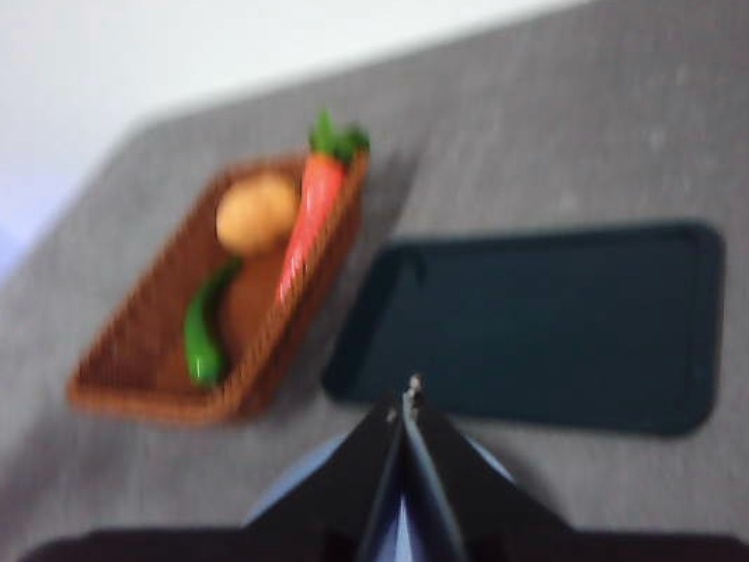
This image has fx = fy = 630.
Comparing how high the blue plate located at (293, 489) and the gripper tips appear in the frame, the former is lower.
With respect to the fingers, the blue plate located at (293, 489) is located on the left.
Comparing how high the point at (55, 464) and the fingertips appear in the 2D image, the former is lower.
